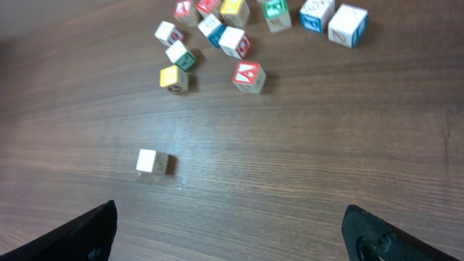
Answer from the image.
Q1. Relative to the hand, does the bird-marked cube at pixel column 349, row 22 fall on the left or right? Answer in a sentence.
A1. To center on the bird-marked cube at pixel column 349, row 22, the arm must translate right.

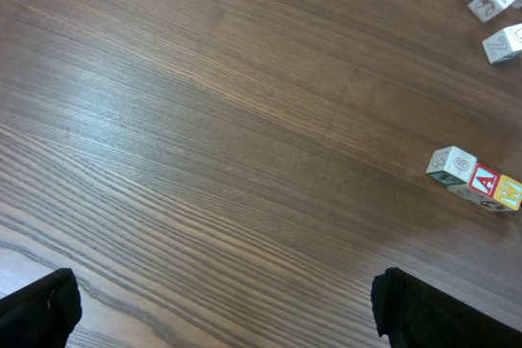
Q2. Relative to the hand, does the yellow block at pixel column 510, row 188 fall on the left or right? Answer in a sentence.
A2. To center on the yellow block at pixel column 510, row 188, the arm must translate right.

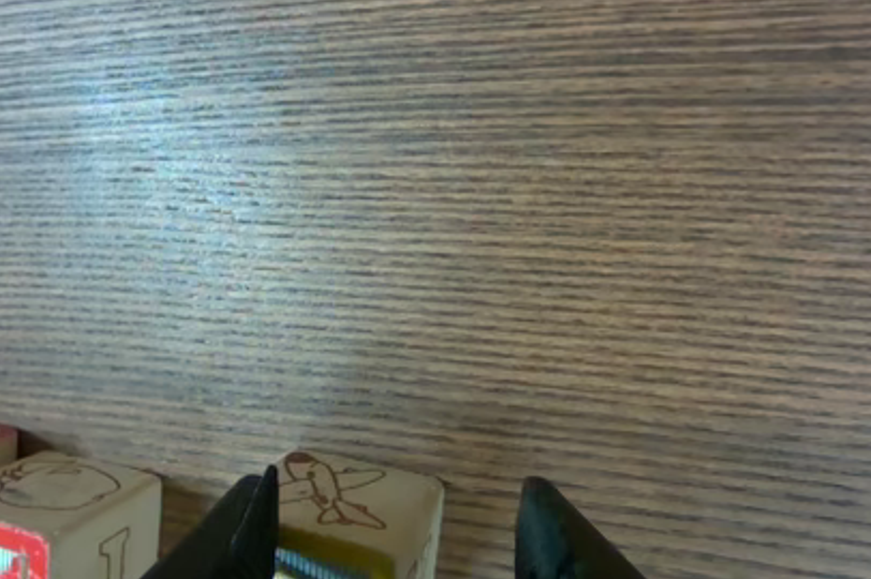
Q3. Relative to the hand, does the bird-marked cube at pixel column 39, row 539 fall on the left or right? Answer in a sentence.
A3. To center on the bird-marked cube at pixel column 39, row 539, the arm must translate left.

